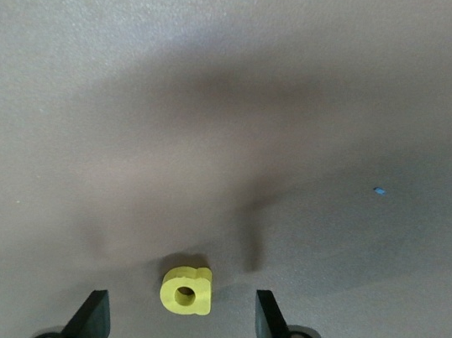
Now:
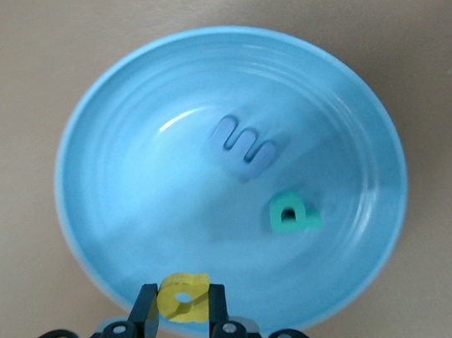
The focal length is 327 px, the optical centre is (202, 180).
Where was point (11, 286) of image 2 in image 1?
out of view
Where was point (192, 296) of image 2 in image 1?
moved
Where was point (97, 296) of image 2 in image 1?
out of view
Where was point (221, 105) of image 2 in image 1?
out of view
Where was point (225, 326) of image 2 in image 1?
on the gripper
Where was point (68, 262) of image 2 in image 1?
out of view
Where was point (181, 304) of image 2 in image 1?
moved
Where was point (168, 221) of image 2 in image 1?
out of view
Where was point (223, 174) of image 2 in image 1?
out of view
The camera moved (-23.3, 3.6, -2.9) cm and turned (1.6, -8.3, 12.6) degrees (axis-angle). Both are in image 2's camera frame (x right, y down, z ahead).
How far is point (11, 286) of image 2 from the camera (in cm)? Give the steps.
Same point in image 1: out of view, so can't triangulate
Depth ~ 26.2 cm
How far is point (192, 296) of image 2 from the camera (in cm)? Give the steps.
Same point in image 1: it moved, so can't triangulate
Depth ~ 15.1 cm
